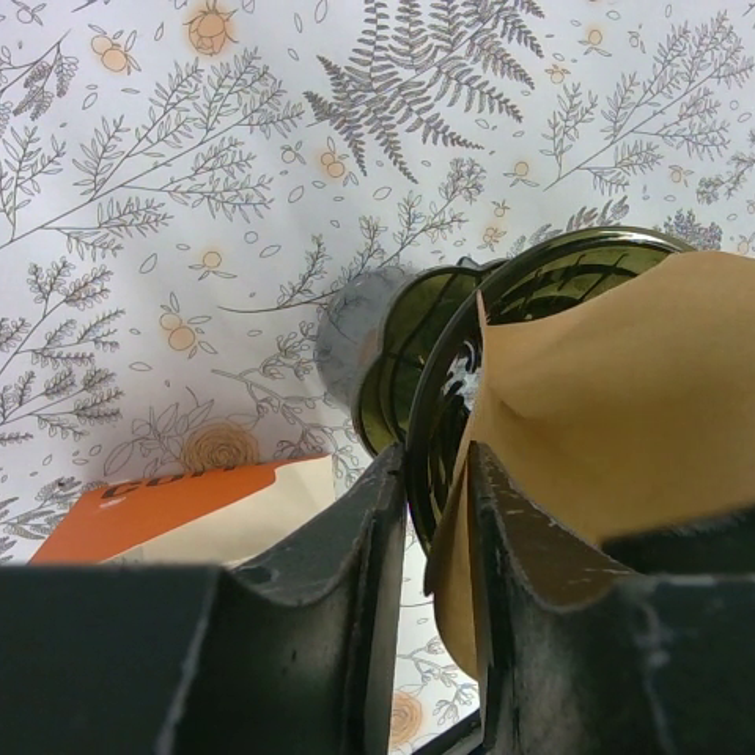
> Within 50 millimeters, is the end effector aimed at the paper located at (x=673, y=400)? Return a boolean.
False
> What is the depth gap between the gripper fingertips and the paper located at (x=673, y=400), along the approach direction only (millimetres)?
21
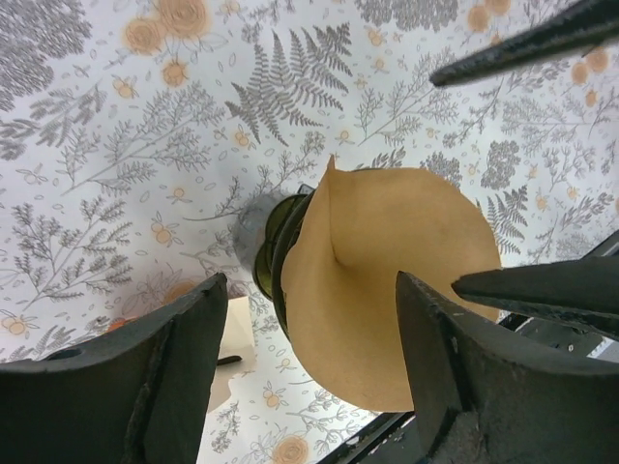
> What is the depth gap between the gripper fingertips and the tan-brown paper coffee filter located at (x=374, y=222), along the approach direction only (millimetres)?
40
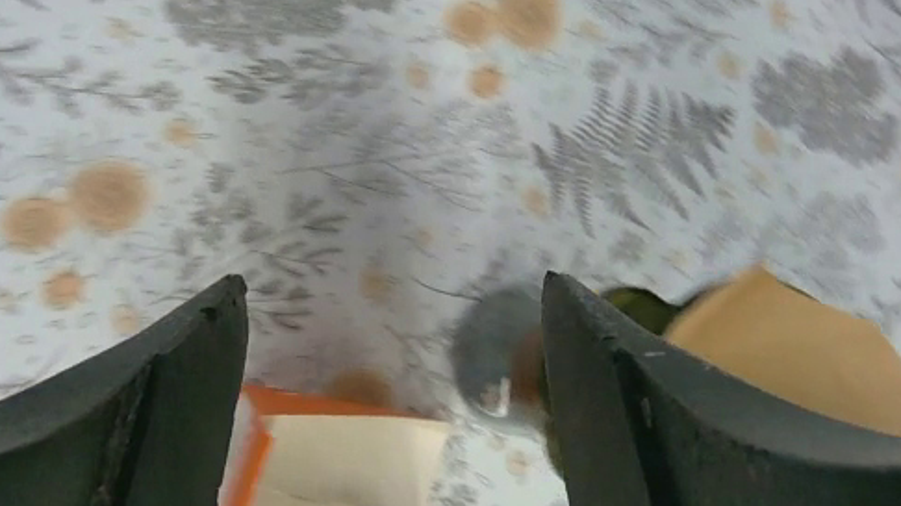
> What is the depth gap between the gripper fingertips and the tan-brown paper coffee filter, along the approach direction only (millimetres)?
31
